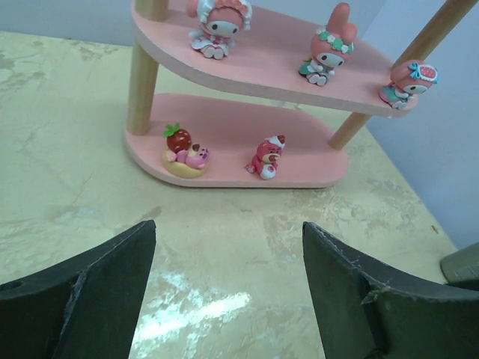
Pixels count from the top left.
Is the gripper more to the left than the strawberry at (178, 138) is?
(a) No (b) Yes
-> (a) No
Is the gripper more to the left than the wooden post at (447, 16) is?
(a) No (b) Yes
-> (b) Yes
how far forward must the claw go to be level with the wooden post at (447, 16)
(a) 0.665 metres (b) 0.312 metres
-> (b) 0.312 metres
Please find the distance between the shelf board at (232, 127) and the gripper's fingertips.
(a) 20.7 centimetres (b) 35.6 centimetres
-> (b) 35.6 centimetres
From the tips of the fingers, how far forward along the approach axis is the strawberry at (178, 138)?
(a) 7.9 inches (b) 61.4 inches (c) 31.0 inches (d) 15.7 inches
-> (a) 7.9 inches
